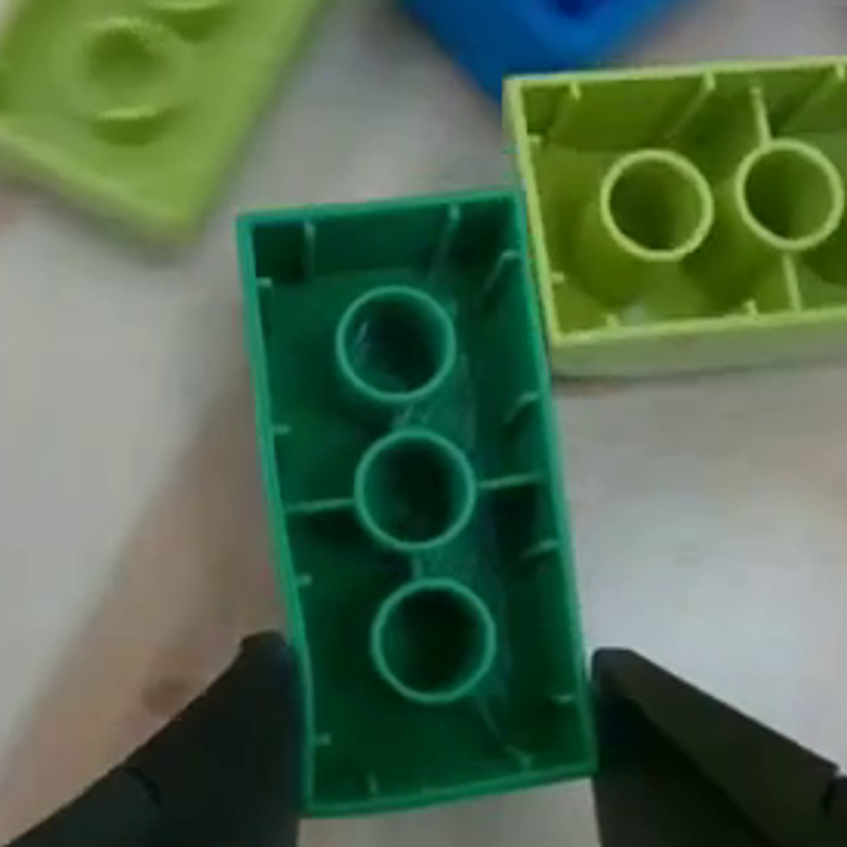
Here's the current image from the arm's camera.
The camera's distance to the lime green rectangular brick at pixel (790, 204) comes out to 0.11 m.
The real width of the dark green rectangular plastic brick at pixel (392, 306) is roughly 0.03 m.
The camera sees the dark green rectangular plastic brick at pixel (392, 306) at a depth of 0.11 m.
